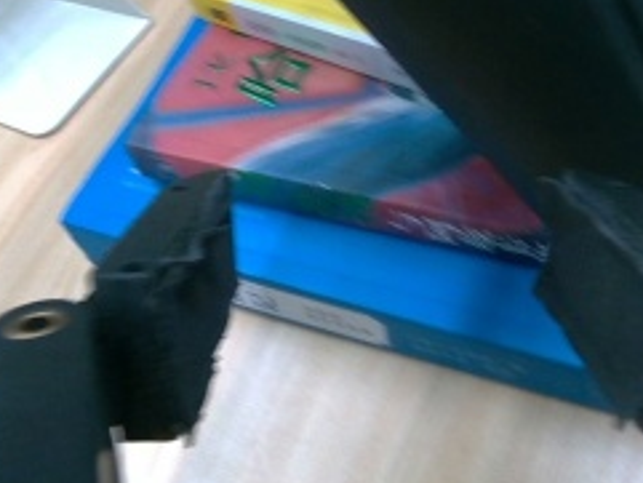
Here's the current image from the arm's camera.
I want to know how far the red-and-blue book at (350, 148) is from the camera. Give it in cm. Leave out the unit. 16.9
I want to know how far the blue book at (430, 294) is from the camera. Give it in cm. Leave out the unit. 16.0
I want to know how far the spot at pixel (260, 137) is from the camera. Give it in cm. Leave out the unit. 17.9
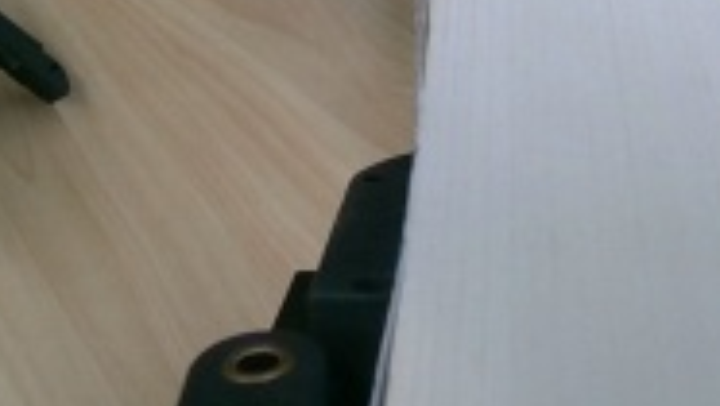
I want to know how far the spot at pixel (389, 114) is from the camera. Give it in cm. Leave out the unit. 37.8
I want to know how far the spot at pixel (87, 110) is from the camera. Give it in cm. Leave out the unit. 37.8
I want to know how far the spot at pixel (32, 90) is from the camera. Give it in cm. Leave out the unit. 37.4
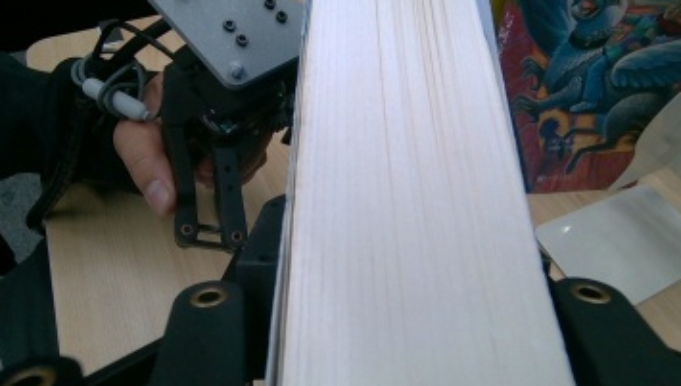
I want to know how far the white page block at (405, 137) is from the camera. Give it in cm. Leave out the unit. 8.3
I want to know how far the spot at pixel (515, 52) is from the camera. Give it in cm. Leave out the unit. 27.4
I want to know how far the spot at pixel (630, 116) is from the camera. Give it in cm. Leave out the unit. 33.1
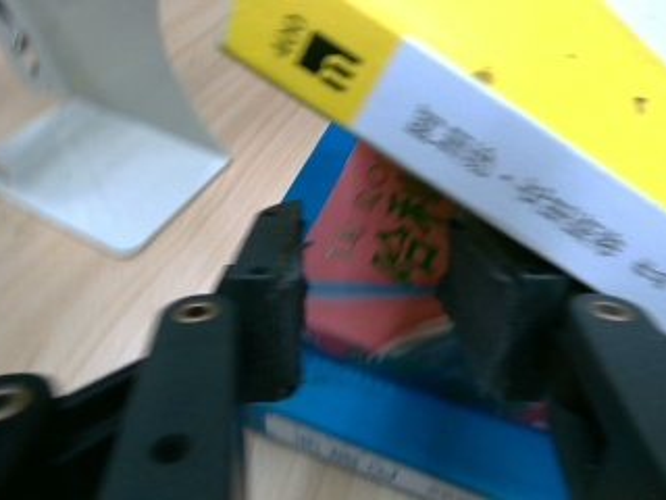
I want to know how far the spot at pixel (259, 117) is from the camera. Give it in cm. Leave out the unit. 29.8
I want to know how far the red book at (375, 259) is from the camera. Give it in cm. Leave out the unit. 16.2
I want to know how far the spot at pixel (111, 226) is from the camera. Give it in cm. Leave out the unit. 23.8
